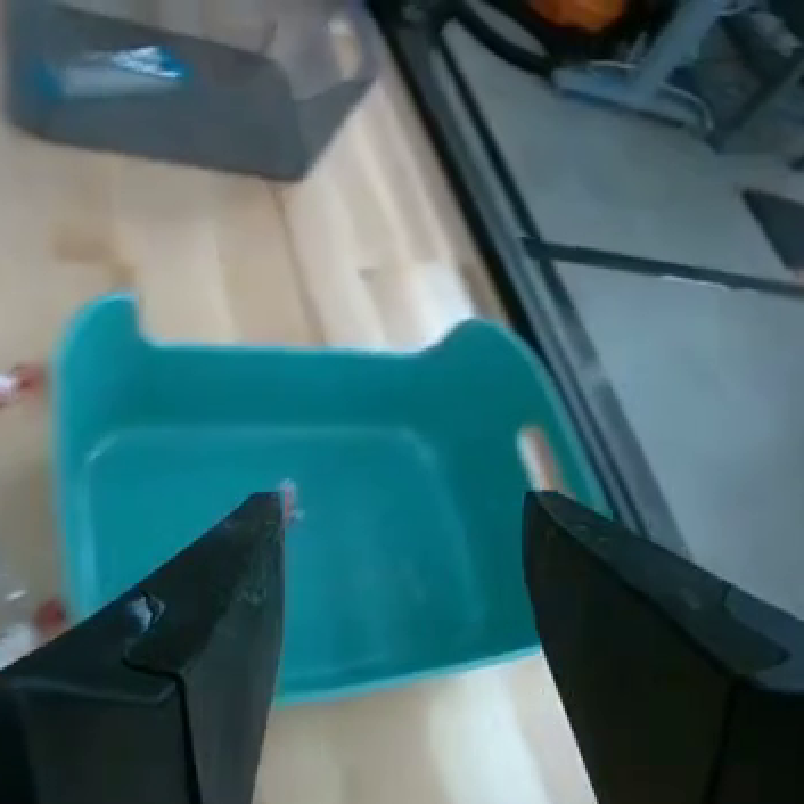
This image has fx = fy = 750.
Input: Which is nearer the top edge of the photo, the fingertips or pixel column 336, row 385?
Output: pixel column 336, row 385
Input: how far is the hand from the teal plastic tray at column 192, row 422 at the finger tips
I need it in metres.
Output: 0.228
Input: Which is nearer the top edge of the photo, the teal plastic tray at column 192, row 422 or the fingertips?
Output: the teal plastic tray at column 192, row 422
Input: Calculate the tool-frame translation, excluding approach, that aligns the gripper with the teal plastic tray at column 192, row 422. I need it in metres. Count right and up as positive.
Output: -0.081, -0.065
